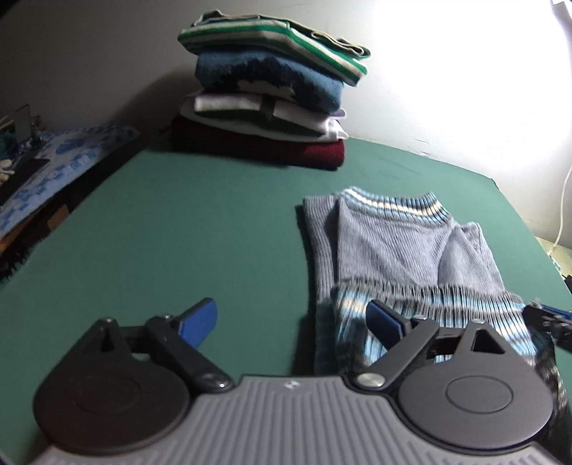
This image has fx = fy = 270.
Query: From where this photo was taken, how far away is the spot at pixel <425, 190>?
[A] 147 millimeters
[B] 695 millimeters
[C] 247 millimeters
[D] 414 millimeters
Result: [D] 414 millimeters
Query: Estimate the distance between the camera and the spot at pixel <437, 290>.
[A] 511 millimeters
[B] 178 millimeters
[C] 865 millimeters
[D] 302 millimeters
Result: [B] 178 millimeters
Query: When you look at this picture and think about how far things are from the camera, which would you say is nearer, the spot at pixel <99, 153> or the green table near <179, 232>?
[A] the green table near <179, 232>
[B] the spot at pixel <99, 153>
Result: [A] the green table near <179, 232>
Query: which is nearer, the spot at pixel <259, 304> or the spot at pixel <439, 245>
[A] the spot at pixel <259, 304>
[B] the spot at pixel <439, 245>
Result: [A] the spot at pixel <259, 304>
